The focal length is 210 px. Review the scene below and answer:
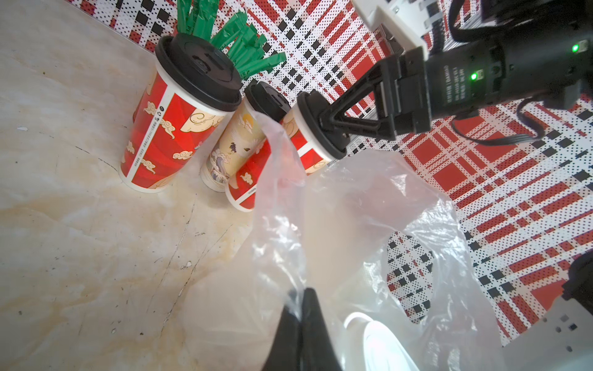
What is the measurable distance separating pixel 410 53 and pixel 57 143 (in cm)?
38.0

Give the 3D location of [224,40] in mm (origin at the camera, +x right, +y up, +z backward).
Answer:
(-120, 213, -331)

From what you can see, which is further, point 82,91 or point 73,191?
point 82,91

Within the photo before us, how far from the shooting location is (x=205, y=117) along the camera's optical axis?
217 millimetres

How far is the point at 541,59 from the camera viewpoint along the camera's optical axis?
15.4 cm

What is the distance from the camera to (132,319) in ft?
0.654

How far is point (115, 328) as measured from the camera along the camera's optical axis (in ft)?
0.616

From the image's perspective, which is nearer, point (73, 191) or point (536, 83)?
point (536, 83)

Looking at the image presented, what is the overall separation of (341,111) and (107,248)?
0.277m

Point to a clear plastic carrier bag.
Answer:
[352, 205]

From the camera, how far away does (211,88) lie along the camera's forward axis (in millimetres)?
200

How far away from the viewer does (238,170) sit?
34.3cm

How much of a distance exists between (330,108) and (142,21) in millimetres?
540

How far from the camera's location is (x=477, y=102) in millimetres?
177

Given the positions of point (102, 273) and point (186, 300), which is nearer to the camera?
point (102, 273)

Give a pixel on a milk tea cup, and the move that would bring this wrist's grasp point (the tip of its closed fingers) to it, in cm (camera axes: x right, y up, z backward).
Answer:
(307, 143), offset (0.9, 9.2, -13.8)

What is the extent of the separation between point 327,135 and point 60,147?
0.305 metres

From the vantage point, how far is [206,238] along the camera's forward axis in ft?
0.996

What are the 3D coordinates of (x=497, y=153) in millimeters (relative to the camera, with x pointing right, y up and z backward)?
(584, 82, -616)
